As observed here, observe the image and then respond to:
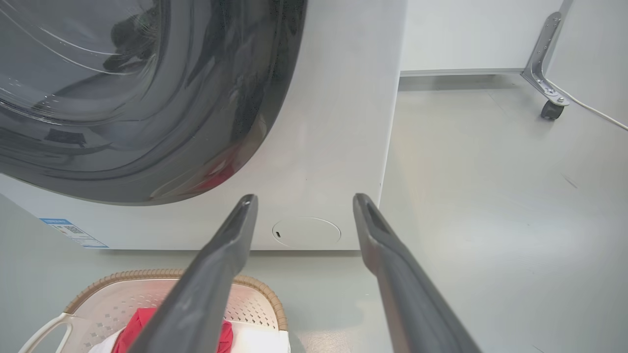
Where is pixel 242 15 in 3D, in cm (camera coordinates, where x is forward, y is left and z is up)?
(16.4, 4.8, 12.2)

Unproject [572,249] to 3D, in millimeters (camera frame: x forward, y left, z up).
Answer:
(417, -469, -101)

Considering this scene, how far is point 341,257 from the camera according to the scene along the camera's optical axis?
46.5 centimetres

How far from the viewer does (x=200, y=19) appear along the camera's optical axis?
17.2cm

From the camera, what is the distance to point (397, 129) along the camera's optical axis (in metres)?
0.73

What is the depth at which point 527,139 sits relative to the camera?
639 millimetres

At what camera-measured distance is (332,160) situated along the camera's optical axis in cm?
28.2

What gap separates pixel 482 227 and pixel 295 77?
46.8cm

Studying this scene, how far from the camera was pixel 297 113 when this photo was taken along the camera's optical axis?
238mm

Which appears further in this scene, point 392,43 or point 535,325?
point 535,325

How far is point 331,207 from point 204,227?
21.1 cm

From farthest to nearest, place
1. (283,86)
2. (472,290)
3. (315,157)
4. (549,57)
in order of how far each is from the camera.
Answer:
1. (549,57)
2. (472,290)
3. (315,157)
4. (283,86)

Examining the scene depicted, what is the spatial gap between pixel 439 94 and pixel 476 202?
510 mm

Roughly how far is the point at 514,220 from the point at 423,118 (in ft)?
1.35

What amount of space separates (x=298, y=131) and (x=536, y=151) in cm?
68.4

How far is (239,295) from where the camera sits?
324mm

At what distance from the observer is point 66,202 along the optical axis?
0.36 metres

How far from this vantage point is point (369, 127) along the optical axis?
249 millimetres

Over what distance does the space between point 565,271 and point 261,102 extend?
1.810 feet

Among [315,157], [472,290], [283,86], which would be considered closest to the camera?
[283,86]

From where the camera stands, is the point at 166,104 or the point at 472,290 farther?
the point at 472,290

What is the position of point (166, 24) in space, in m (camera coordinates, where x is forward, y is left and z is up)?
(0.181, 0.112, 0.129)
